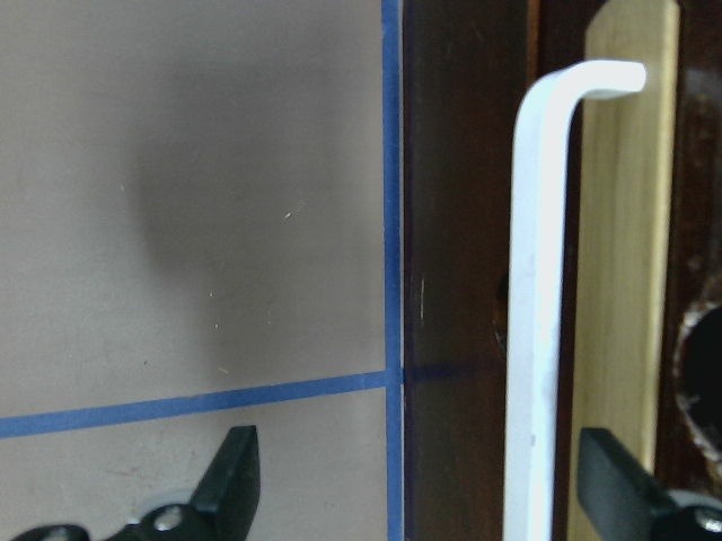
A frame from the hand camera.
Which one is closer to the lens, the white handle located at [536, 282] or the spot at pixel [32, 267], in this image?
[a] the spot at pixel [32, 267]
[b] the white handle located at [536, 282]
[b]

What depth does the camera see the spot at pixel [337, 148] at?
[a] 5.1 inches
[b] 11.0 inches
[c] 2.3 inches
[b]

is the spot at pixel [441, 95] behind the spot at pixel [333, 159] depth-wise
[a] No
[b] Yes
[a]

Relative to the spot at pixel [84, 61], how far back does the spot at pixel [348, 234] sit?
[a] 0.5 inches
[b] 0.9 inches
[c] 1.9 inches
[c]

